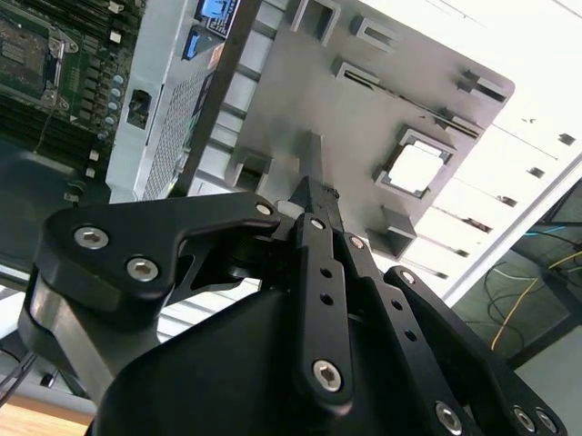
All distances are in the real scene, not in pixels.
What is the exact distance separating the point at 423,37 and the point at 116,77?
26.8 cm

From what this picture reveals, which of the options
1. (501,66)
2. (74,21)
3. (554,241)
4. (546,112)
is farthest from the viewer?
(554,241)

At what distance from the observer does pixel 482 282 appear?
60.26 inches

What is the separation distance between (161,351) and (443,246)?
16.57 inches

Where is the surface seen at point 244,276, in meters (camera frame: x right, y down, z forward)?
(-0.014, 0.019, 0.113)

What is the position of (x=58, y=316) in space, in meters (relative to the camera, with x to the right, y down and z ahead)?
(-0.048, 0.021, 0.074)

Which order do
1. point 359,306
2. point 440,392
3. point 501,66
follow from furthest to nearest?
1. point 501,66
2. point 359,306
3. point 440,392

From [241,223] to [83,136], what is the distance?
0.318 metres

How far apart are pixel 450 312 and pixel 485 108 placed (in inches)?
11.40

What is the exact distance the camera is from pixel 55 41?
0.988ft

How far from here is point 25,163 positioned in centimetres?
34.7

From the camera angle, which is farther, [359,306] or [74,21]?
[74,21]

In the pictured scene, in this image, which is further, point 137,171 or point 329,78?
point 329,78

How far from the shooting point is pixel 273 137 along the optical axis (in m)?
0.359

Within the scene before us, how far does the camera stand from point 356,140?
0.356 m

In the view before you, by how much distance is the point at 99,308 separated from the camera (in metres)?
0.069

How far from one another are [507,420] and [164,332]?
51.2 centimetres

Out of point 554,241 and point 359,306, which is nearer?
point 359,306

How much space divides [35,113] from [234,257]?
338mm

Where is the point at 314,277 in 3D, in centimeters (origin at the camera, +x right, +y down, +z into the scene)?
(0.6, 1.6, 9.2)

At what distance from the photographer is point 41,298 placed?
7.6 cm

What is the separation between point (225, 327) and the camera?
7.5cm

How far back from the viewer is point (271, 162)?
362 millimetres
